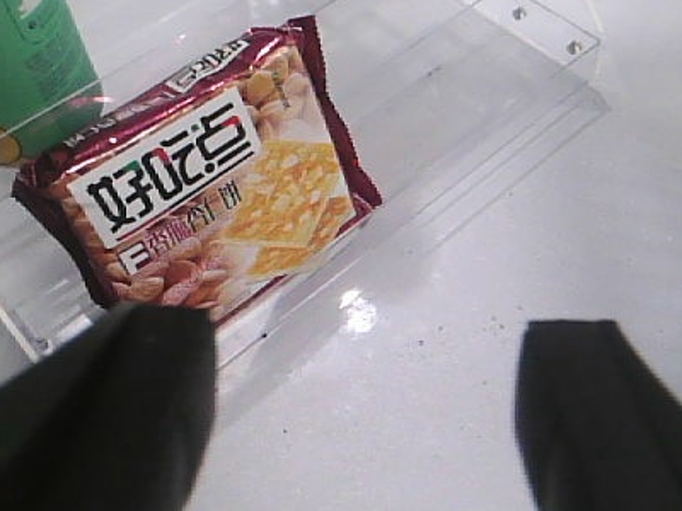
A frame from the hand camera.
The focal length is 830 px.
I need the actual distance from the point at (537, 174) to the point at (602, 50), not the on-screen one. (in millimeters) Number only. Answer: 113
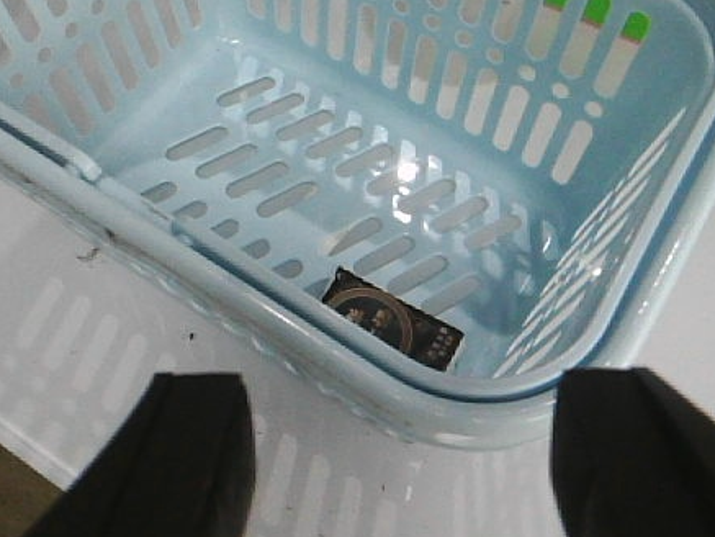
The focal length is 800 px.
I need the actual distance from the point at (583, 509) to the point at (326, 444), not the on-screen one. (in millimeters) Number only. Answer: 323
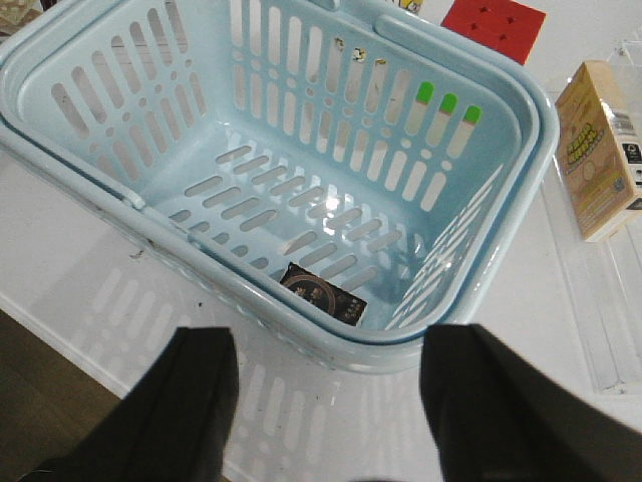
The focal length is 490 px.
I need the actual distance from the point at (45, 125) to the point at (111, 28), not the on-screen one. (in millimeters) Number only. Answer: 83
